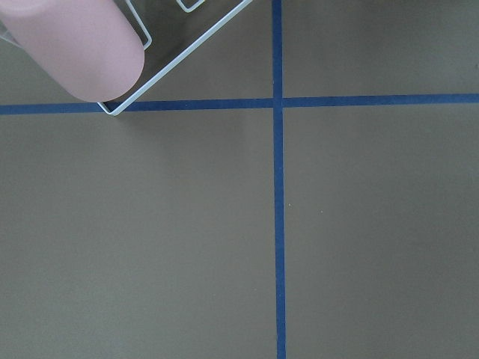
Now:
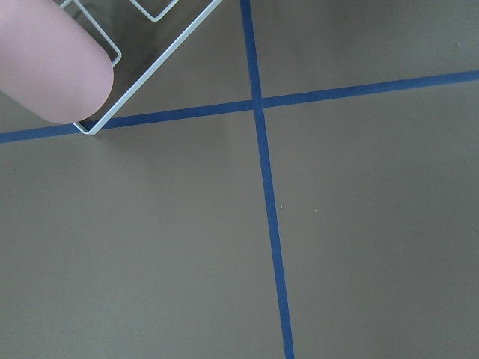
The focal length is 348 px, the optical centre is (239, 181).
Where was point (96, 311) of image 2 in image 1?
[100, 286]
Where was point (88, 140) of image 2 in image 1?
[110, 121]
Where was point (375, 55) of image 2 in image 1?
[396, 68]
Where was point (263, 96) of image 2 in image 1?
[283, 96]
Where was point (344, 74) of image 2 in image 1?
[364, 83]
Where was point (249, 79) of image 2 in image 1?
[272, 78]
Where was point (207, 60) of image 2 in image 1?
[234, 55]
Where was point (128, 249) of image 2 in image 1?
[137, 229]
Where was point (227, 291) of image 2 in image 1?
[227, 280]
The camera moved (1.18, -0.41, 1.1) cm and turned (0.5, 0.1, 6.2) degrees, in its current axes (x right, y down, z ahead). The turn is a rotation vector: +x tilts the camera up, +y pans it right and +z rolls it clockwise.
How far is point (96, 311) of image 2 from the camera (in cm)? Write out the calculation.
In image 1: (100, 286)
Lens distortion: small
Without the rotation = (100, 286) rotated by (-0.5, -0.1, -6.2) degrees = (111, 304)
Disparity in x = 111 - 96 = 15 px
Pixels from centre = 111 - 239 = -128 px
Depth = (focal length · move right - pixels from centre · move ahead) / disparity = (348 · 1.18 - (-128) · 1.1) / 15 = (410.64 - (-140.8)) / 15 = 551.44 / 15 = 36.8 cm
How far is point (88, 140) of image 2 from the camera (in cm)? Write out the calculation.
In image 1: (110, 121)
Lens distortion: small
Without the rotation = (110, 121) rotated by (-0.5, -0.1, -6.2) degrees = (104, 138)
Disparity in x = 104 - 88 = 16 px
Pixels from centre = 104 - 239 = -135 px
Depth = (focal length · move right - pixels from centre · move ahead) / disparity = (348 · 1.18 - (-135) · 1.1) / 16 = (410.64 - (-148.5)) / 16 = 559.14 / 16 = 34.9 cm
